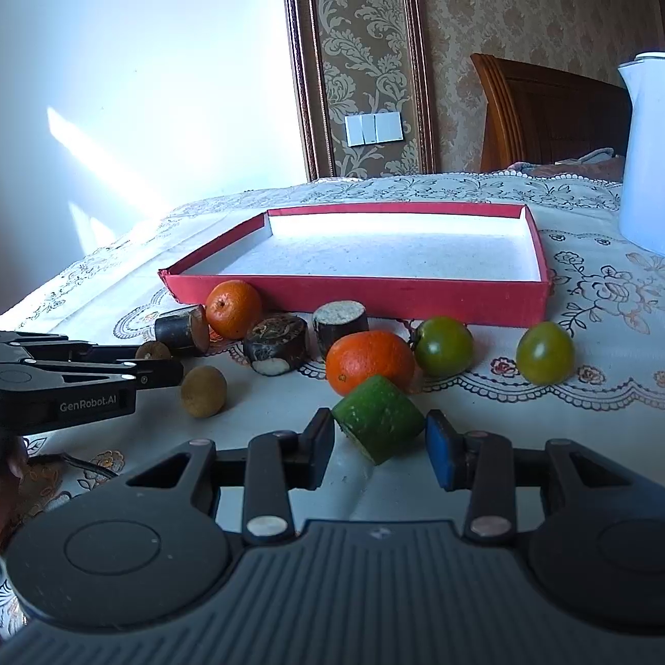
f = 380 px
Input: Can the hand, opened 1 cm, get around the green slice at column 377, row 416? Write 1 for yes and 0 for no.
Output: 0
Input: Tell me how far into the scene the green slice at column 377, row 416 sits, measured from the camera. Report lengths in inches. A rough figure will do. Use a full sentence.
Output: The green slice at column 377, row 416 has a depth from the camera of 5 in.
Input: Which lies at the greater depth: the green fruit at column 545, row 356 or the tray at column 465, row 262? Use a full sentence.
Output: Comparing the green fruit at column 545, row 356 with the tray at column 465, row 262, the object at greater depth is the tray.
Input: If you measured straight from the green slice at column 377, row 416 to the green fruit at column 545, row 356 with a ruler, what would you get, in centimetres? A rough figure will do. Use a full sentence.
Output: Measured point to point, the green slice at column 377, row 416 and the green fruit at column 545, row 356 are 10 cm apart.
